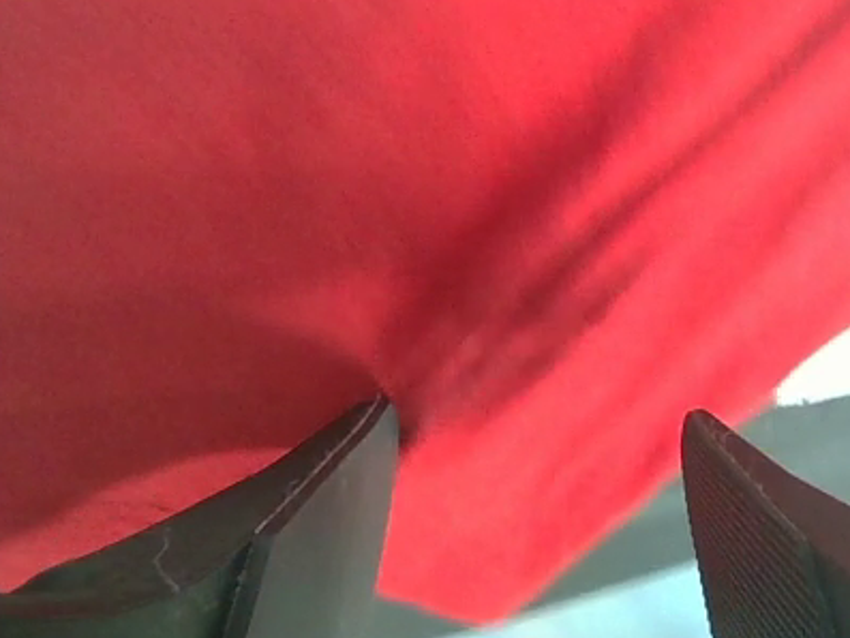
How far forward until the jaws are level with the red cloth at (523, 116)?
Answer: 0.8 inches
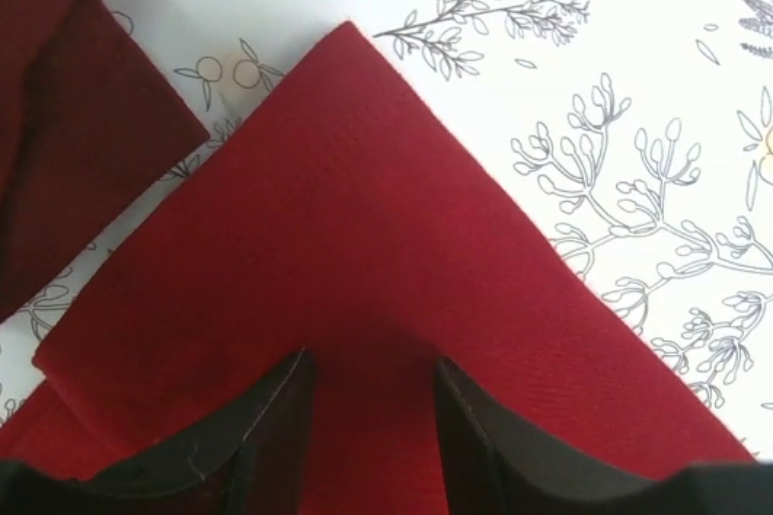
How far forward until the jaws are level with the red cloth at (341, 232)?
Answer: 0.9 inches
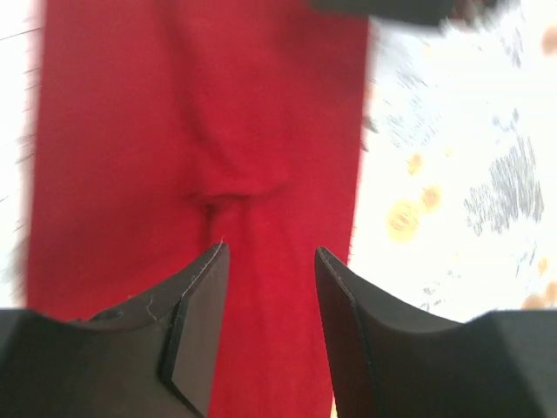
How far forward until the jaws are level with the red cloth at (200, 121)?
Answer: 4.9 inches
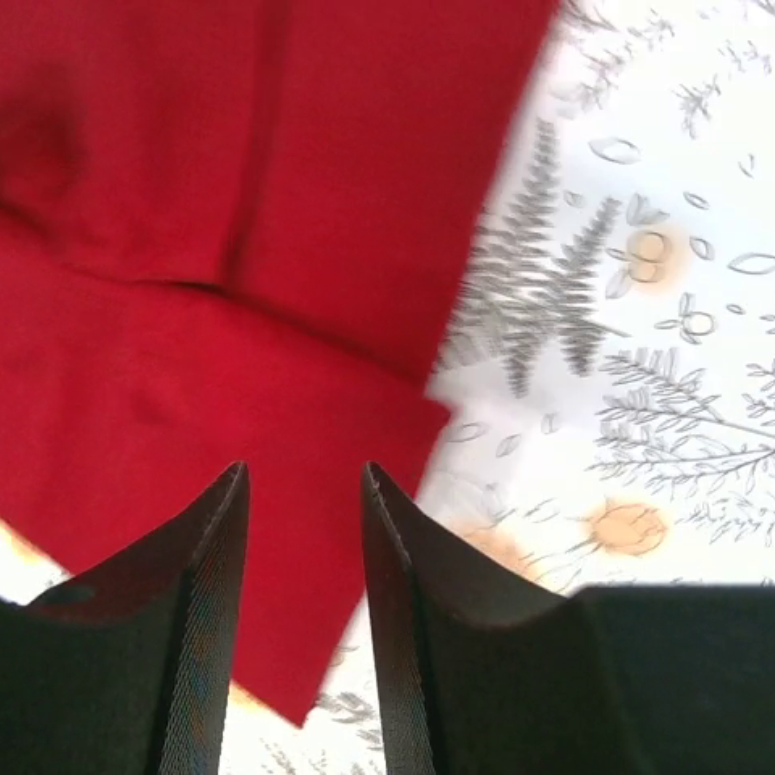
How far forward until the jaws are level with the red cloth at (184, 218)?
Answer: 4.4 inches
